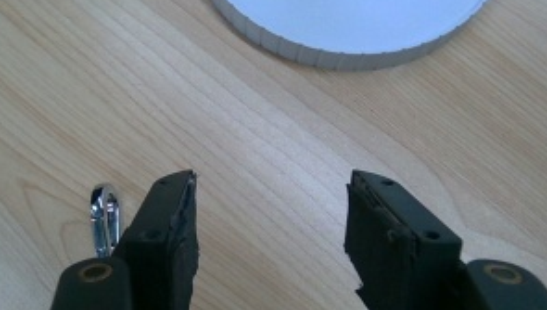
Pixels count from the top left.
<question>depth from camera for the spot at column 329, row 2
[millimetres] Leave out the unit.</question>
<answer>210</answer>
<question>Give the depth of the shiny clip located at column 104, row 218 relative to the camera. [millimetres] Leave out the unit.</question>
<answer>165</answer>
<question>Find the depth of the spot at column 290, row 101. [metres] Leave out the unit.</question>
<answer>0.207</answer>
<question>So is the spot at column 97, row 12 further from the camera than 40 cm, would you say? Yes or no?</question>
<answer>No</answer>
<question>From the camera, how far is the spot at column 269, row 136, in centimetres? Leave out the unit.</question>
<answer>20.1</answer>
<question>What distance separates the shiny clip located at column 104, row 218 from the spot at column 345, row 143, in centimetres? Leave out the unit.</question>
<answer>11.8</answer>
